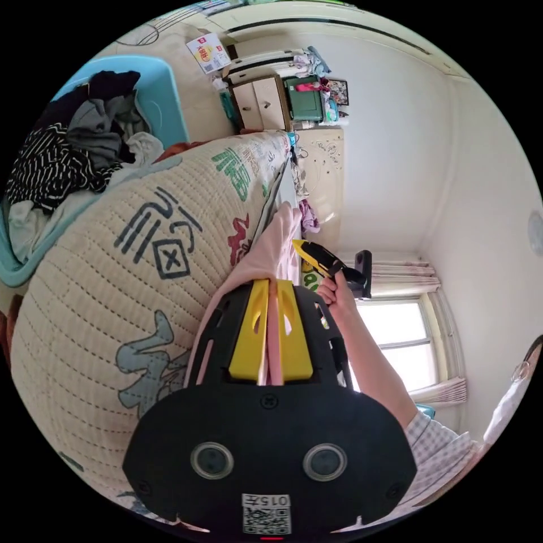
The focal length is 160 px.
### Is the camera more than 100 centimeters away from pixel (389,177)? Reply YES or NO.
YES

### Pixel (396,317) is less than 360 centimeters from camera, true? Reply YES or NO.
YES

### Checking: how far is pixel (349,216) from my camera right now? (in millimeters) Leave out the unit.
2153

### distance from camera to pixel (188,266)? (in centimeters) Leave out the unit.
12.3

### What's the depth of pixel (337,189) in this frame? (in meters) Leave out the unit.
1.830

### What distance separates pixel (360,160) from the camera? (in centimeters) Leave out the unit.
150.3

